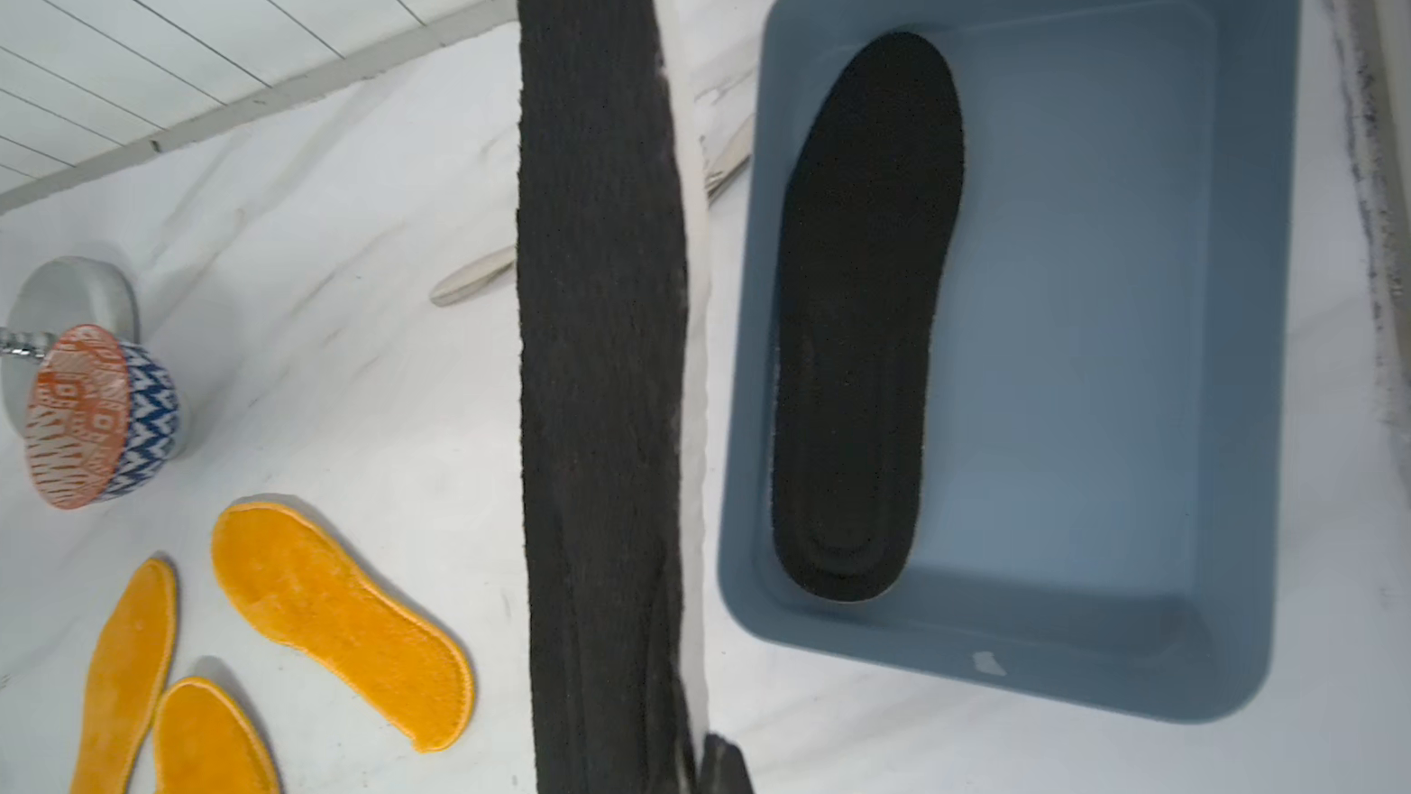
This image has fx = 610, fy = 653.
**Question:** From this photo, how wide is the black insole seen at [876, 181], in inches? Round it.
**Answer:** 3 inches

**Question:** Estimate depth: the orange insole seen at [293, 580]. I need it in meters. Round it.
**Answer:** 0.39 meters

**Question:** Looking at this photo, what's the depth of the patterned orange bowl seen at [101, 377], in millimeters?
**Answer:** 444 millimeters

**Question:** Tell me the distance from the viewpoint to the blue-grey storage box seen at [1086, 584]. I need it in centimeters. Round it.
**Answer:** 24 centimeters

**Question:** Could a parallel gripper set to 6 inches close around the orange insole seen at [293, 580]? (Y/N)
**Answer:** Y

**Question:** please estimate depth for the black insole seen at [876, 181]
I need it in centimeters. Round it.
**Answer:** 28 centimeters

